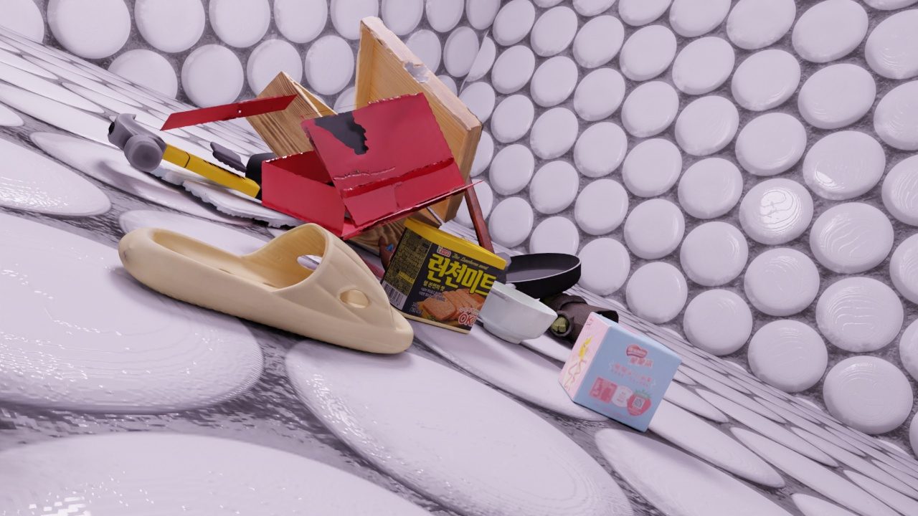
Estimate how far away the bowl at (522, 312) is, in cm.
90.2
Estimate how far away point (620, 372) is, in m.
0.71
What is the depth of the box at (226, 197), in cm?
92.5
